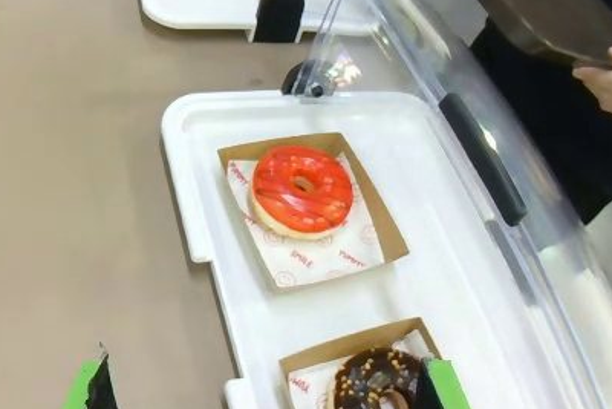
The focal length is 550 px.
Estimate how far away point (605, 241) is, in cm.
185.6
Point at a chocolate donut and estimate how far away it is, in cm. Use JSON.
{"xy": [377, 379], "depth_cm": 39.0}
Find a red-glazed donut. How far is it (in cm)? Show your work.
Position in the image: (302, 192)
Endpoints: (252, 178), (350, 207)
Apparent span = √((350 − 252)² + (207 − 178)²) = 102 px
True span ≈ 8.8 cm
Depth = focal length × true span ÷ apparent span = 550 × 8.8 ÷ 102 = 47.5 cm
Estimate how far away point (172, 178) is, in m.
0.497
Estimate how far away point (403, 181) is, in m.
0.541
